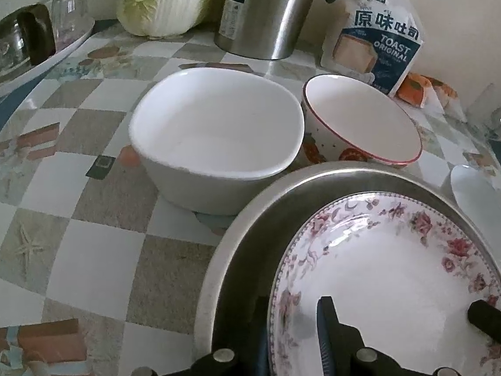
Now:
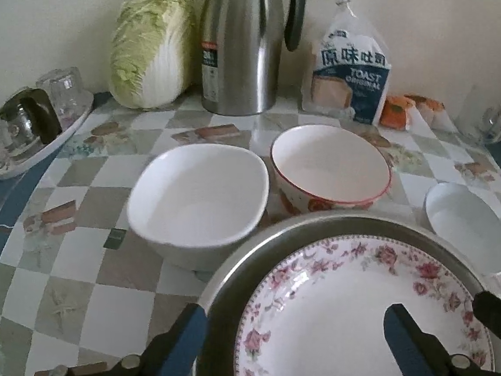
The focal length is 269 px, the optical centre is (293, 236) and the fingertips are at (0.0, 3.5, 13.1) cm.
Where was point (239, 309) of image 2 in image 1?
[272, 259]
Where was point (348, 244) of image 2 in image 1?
[388, 202]
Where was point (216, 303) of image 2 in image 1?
[240, 247]
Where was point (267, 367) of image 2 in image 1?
[296, 338]
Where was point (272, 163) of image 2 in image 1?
[306, 103]
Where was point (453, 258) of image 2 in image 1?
[479, 239]
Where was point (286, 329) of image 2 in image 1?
[315, 291]
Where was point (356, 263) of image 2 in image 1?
[391, 225]
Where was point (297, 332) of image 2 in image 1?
[327, 295]
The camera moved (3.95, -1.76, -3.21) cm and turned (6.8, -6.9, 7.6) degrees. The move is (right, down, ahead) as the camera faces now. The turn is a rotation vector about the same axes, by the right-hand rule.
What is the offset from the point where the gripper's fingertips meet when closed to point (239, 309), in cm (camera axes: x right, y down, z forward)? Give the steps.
Same point in image 1: (272, 259)
Lens distortion: small
Without the rotation = (272, 259) rotated by (-6.8, 6.9, -7.6) degrees = (310, 292)
Parallax in x = 310 − 239 = 71 px
Pixels from centre = 310 − 293 = 17 px
Depth = (focal length × move right − pixels from centre × move ahead) ÷ parallax = (269 × 3.95 − 17 × (-3.21)) ÷ 71 = (1062.55 − (-54.57)) ÷ 71 = 1117.12 ÷ 71 = 15.7 cm
Right of the camera ≈ -3.2 cm
Down from the camera ≈ 4.4 cm
Offset = (right, down, depth) − fingertips = (-3.2, 4.4, 15.7) − (0.0, 3.5, 13.1) = (-3.2, 0.9, 2.6) cm
Between the fingers? no
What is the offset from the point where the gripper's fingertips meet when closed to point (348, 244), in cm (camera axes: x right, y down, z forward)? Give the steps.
Same point in image 1: (388, 202)
Lens distortion: small
Without the rotation = (388, 202) rotated by (-6.8, 6.9, -7.6) degrees = (421, 218)
Parallax in x = 421 − 348 = 73 px
Pixels from centre = 421 − 293 = 128 px
Depth = (focal length × move right − pixels from centre × move ahead) ÷ parallax = (269 × 3.95 − 128 × (-3.21)) ÷ 73 = (1062.55 − (-410.88)) ÷ 73 = 1473.43 ÷ 73 = 20.2 cm
Right of the camera = (x − centre x) × depth ÷ focal length = (348 − 293) × 20.2 ÷ 269 = 4.1 cm
Down from the camera = (y − centre y) × depth ÷ focal length = (244 − 236) × 20.2 ÷ 269 = 0.6 cm
Offset = (right, down, depth) − fingertips = (4.1, 0.6, 20.2) − (0.0, 3.5, 13.1) = (4.1, -2.9, 7.1) cm
Between the fingers? no
